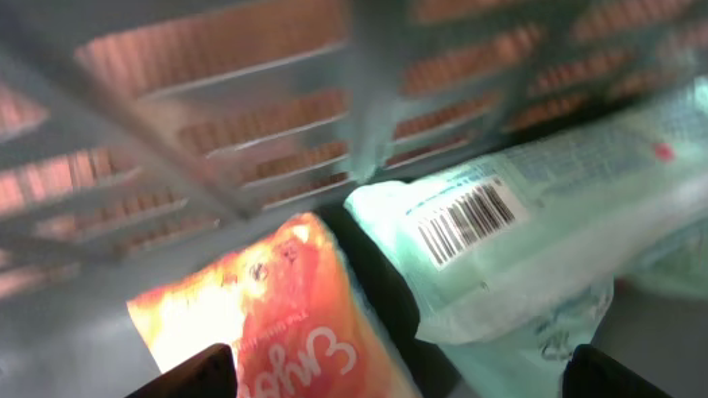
- In the tool frame, what's the up/down move from the current aim to the pale green packet at (509, 234) in cm? A rough figure will do.
= 2 up
- How far ahead along the tool axis is the pale green packet at (509, 234) from the TCP in cm? A rough figure will do.
= 3
- does the gripper need to shift left to line up with the pale green packet at (509, 234)
Answer yes or no.
= no
